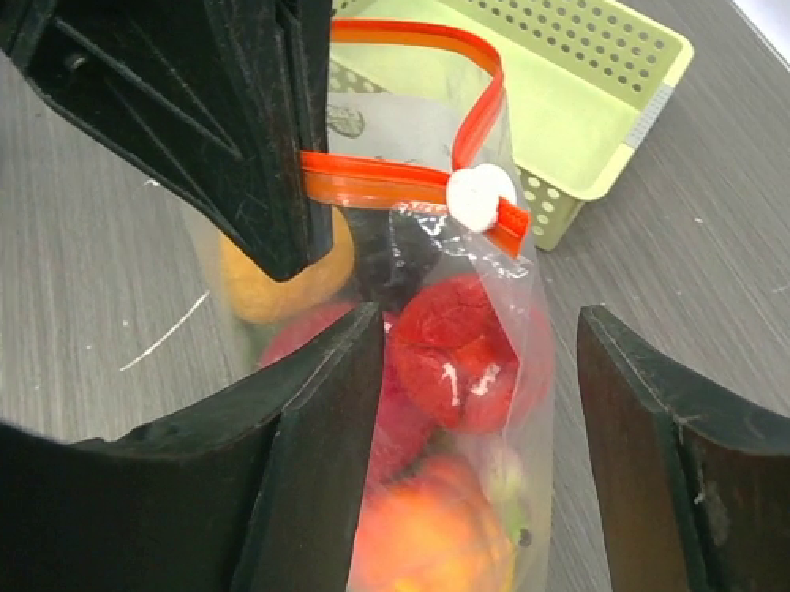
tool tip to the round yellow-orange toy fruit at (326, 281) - 5.8 cm.
